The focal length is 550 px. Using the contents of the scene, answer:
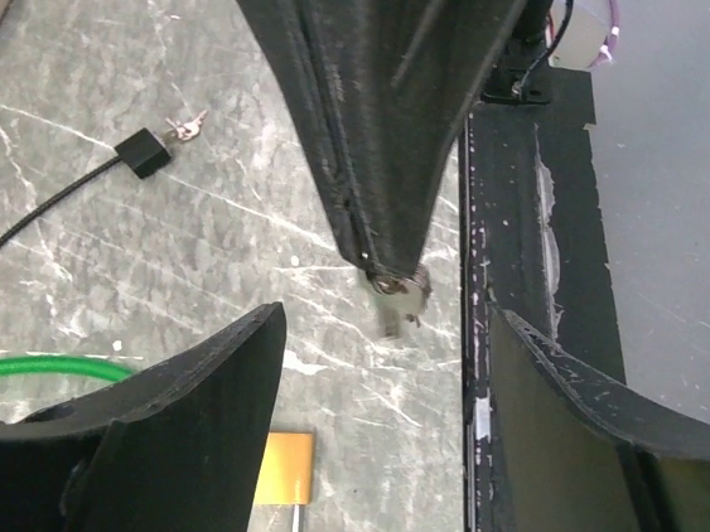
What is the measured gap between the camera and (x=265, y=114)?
502 millimetres

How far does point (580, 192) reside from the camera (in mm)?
466

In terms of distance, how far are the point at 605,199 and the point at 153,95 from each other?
418 mm

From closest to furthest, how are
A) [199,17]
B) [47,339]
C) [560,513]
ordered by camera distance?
1. [560,513]
2. [47,339]
3. [199,17]

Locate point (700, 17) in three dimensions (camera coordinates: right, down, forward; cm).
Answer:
(38.4, -27.7, 56.0)

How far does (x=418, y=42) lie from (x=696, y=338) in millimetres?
423

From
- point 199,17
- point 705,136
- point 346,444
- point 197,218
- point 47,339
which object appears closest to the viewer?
point 346,444

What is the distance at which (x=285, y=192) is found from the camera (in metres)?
0.469

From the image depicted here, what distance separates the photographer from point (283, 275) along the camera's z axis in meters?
0.439

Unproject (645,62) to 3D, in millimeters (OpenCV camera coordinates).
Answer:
(300, -211, 531)

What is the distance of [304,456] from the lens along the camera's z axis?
0.371 m

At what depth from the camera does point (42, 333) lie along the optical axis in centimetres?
42.1

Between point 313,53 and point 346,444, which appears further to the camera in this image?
point 346,444

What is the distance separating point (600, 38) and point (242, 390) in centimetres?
57.0

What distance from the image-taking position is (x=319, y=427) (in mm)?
393

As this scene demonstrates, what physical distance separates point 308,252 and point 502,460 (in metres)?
0.217

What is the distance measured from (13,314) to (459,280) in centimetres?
33.7

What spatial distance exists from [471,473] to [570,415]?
13.12 inches

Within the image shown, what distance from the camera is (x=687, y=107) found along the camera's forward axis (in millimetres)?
508

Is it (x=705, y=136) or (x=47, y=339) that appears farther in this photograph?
(x=705, y=136)

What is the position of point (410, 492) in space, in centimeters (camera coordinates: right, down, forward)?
(3.9, 15.6, 37.6)

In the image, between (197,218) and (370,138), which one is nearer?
(370,138)

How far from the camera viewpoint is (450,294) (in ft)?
1.423
